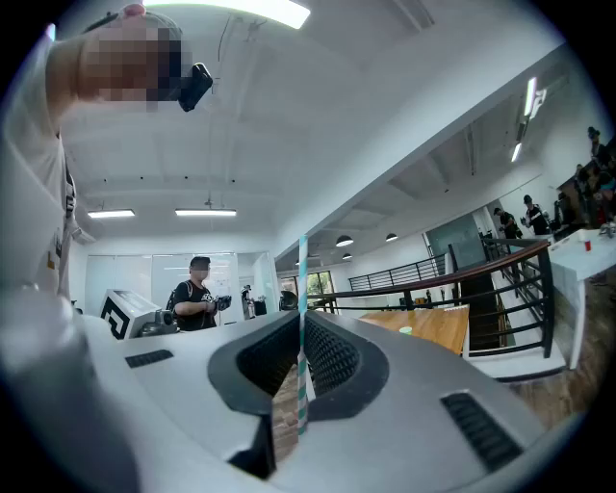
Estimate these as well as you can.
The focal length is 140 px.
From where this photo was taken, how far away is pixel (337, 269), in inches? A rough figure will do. 329 inches.
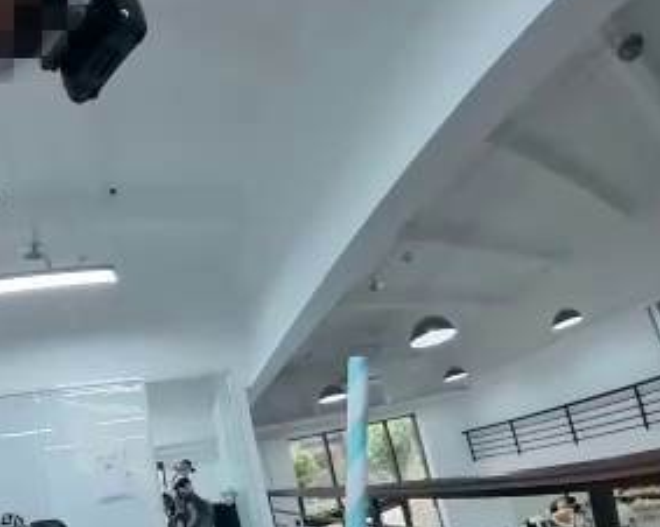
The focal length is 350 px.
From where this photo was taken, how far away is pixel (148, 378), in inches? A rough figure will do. 136 inches.
